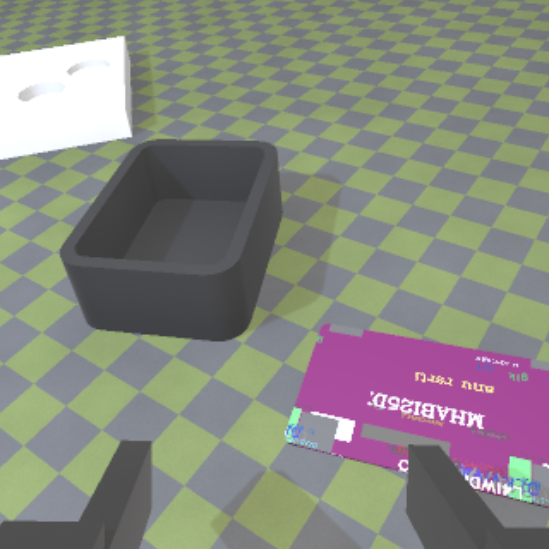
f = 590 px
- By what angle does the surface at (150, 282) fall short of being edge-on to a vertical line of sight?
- 0°
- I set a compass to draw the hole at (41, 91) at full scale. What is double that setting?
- 3cm
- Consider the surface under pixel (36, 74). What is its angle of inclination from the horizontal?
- 1°
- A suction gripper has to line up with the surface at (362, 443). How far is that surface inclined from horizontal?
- 0°
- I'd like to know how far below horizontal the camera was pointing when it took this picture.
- 42°
